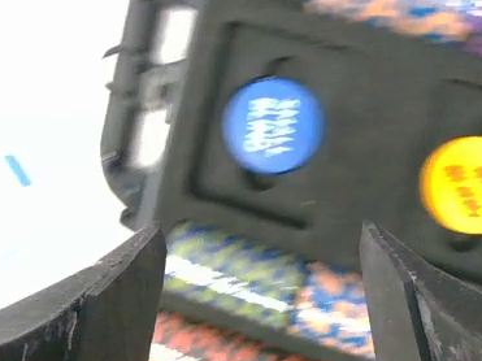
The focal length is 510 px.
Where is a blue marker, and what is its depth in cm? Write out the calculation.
Location: (272, 121)
Edges: (222, 126), (322, 126)
Size in the image = 322 − 222 = 100 px
Real size ≈ 5.2 cm
Distance from the camera = focal length × real size ÷ size in the image = 510 × 5.2 ÷ 100 = 26.5 cm
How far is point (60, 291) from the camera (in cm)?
9.6
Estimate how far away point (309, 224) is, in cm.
25.9
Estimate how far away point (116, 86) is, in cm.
29.3
